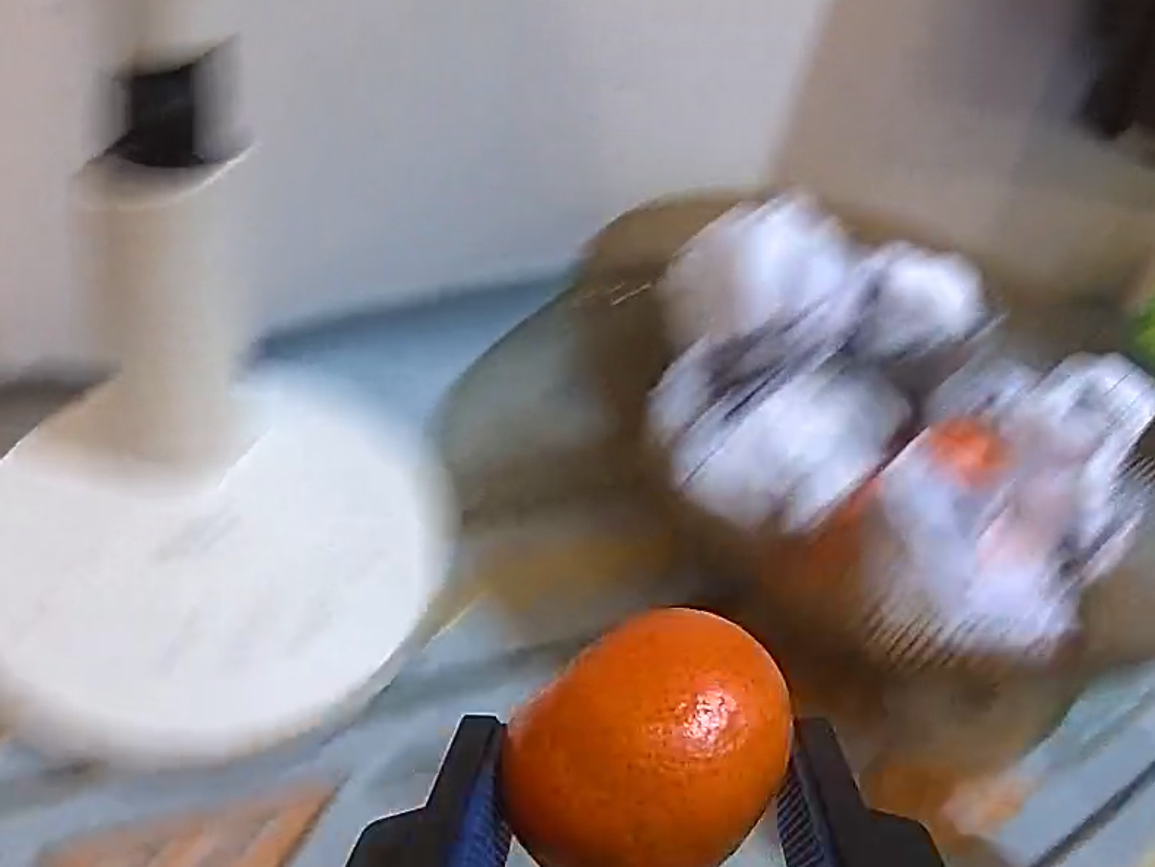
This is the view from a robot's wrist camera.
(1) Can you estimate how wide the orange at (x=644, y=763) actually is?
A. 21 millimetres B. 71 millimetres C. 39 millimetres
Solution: C
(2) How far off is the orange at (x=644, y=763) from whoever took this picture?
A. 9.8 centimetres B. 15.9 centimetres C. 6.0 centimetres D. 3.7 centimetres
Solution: A
